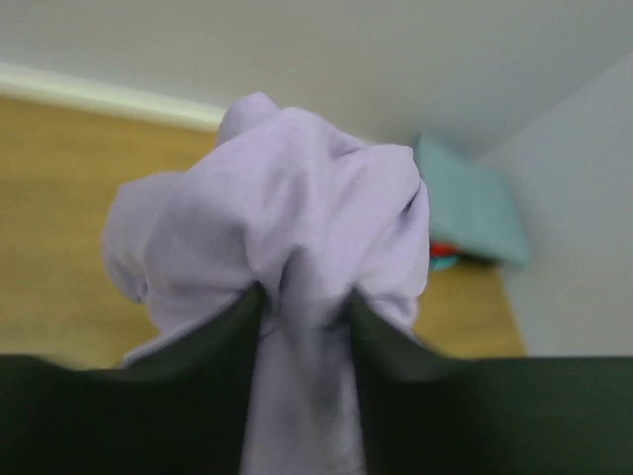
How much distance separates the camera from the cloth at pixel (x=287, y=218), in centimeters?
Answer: roughly 13.3 cm
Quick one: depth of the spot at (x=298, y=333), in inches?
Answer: roughly 5.3 in
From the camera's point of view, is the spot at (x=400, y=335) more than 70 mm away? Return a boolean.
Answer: true
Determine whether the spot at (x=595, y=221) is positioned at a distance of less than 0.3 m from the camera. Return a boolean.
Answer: false
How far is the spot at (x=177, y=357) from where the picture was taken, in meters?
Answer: roughly 0.077 m
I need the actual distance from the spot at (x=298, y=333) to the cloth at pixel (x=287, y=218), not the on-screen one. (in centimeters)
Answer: roughly 4.0 cm
